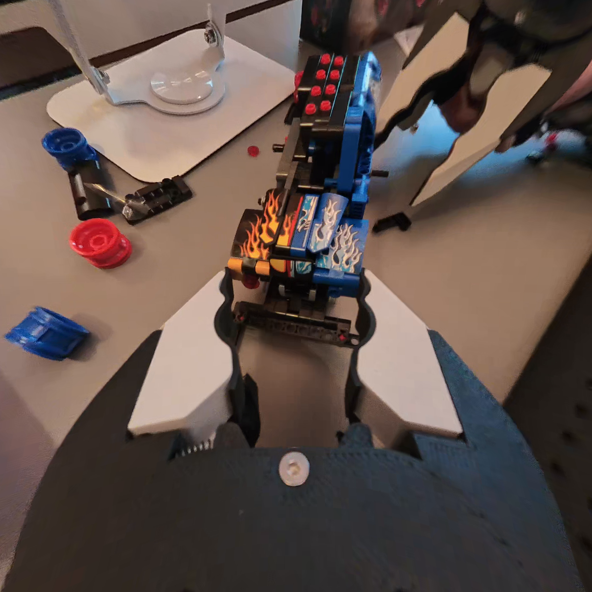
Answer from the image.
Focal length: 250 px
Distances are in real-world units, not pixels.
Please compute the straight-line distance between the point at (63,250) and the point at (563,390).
363 mm
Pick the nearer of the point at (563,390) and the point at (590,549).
The point at (590,549)
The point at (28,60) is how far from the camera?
271 mm
